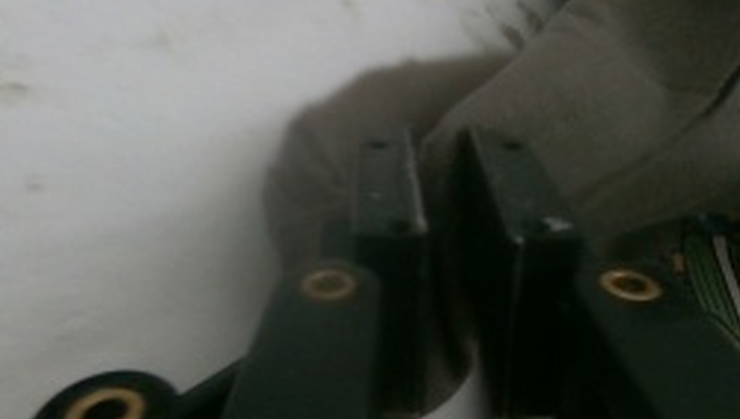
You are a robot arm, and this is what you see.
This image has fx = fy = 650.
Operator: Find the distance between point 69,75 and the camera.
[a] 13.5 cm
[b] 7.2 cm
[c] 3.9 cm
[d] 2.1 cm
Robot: [a] 13.5 cm
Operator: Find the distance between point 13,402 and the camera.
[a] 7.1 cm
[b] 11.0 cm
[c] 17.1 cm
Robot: [b] 11.0 cm
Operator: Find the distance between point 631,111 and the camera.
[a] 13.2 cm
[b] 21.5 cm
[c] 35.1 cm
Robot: [a] 13.2 cm
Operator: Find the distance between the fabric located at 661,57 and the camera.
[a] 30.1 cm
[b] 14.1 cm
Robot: [b] 14.1 cm
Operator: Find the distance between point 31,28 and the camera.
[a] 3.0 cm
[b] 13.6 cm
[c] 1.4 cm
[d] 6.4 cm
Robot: [b] 13.6 cm
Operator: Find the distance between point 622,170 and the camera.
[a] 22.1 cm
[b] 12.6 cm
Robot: [b] 12.6 cm
